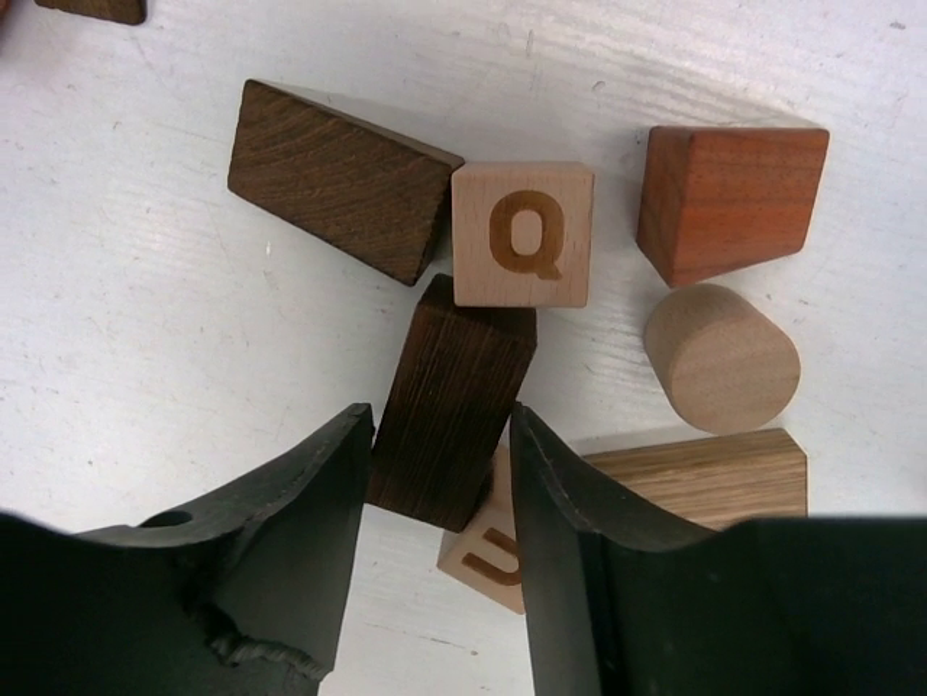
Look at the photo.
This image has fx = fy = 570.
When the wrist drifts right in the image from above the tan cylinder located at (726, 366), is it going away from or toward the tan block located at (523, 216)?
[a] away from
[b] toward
[a]
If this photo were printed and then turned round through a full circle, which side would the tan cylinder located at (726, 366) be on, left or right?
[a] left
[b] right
[b]
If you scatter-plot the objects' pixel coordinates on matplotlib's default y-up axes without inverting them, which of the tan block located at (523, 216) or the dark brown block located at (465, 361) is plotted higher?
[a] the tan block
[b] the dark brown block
[b]
